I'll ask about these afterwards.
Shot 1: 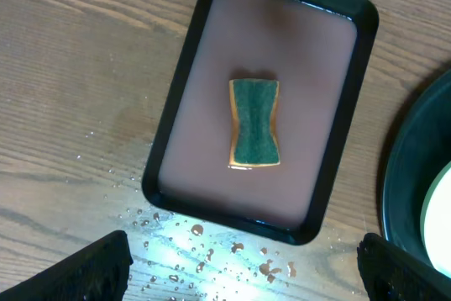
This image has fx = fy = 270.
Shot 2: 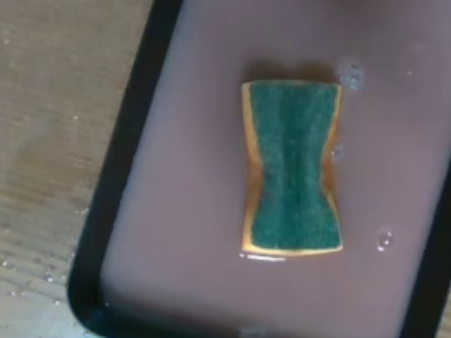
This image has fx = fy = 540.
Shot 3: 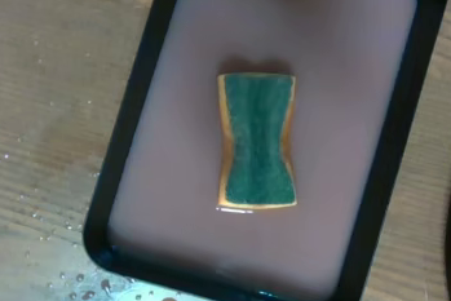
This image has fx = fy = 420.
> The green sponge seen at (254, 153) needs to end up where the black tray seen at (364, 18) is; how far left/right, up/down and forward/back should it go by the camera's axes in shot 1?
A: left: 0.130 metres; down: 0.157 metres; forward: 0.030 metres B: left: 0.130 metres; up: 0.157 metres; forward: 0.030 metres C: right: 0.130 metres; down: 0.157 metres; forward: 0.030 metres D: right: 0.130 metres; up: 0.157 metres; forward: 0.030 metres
D
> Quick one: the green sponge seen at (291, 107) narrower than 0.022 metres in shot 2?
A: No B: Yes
A
